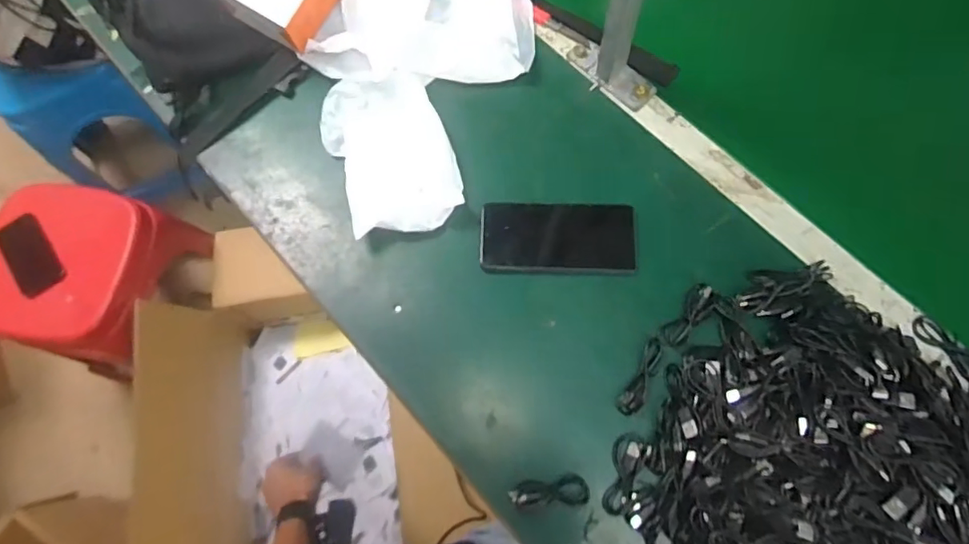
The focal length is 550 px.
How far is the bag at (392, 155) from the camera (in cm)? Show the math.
Edge pixels: (366, 80), (416, 232)
Physical size: about 17.4 cm
Size in the image = sqrt((416 - 366)^2 + (232 - 80)^2) = 160 px
Depth = focal length * physical size / size in the image = 550 * 17.4 / 160 = 59.8 cm
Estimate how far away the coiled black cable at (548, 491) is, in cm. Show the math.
Edge pixels: (507, 492), (589, 490)
Physical size: about 7.5 cm
Size in the image = sqrt((589 - 507)^2 + (492 - 490)^2) = 82 px
Depth = focal length * physical size / size in the image = 550 * 7.5 / 82 = 50.3 cm
